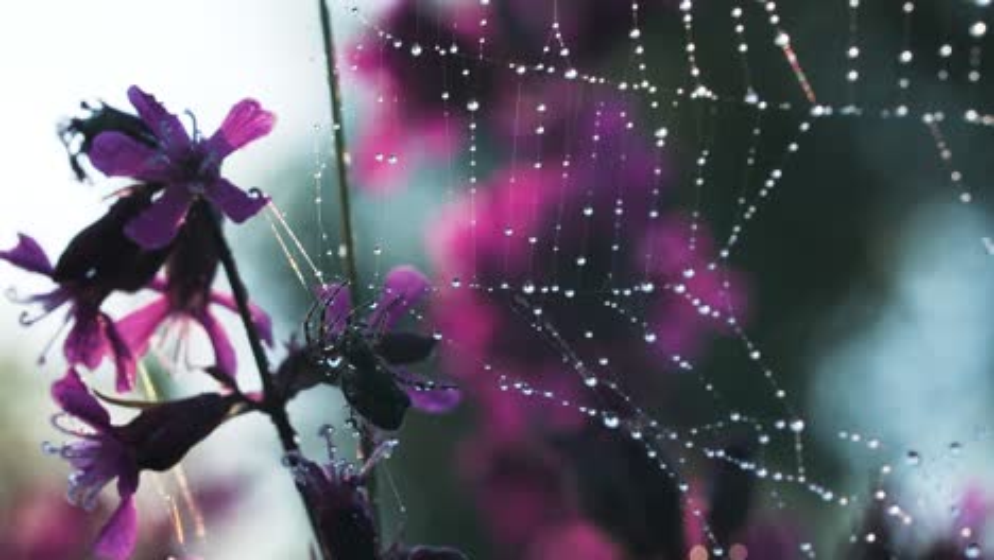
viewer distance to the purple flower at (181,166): 29 cm
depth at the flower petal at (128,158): 29 cm
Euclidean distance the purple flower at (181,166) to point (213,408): 3 cm
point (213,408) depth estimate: 29 cm
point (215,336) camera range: 31 cm
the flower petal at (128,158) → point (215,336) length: 4 cm
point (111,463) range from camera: 29 cm
